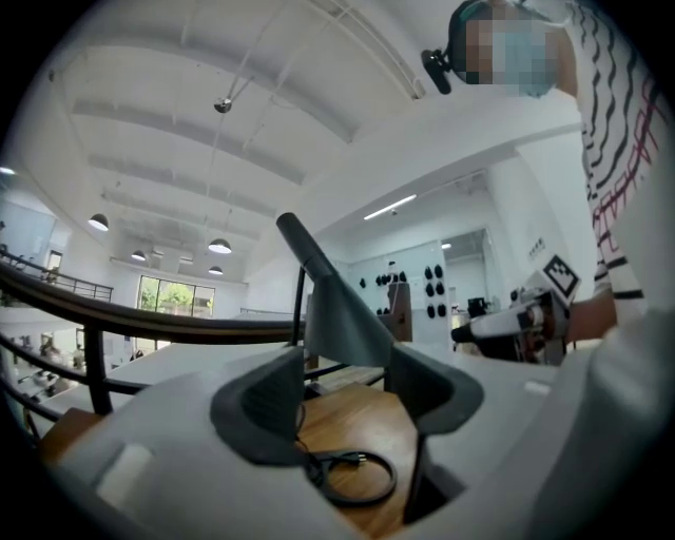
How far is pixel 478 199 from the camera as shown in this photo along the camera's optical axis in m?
2.634

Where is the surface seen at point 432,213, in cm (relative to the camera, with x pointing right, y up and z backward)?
(199.4, 125.0, -329.2)

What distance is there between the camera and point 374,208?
6.150ft

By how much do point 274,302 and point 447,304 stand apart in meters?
3.946

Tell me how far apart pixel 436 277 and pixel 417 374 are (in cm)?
356.7

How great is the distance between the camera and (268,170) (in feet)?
9.222

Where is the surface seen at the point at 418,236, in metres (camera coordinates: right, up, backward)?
(1.664, 0.720, -3.456)

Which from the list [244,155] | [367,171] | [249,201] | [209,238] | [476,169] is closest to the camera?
[476,169]

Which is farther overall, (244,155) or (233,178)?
(233,178)

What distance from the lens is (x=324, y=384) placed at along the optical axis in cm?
192.1

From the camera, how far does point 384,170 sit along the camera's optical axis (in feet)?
5.573

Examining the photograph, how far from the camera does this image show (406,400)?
0.226 ft

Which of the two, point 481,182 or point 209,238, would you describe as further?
point 209,238

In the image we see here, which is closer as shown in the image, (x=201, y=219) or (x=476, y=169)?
(x=476, y=169)

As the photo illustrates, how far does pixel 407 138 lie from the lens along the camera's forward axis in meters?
1.527

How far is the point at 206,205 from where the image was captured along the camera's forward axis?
331.4 centimetres

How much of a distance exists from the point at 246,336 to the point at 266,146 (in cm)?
343.5

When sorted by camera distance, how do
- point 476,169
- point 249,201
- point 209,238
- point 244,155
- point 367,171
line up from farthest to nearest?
point 209,238 → point 249,201 → point 244,155 → point 367,171 → point 476,169

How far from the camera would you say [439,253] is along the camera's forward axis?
3.133 meters

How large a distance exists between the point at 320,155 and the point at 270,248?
2.693 meters

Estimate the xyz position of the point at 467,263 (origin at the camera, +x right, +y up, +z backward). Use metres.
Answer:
(3.327, 0.130, -3.741)

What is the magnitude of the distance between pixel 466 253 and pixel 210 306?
8732 millimetres

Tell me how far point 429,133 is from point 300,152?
7.770 feet
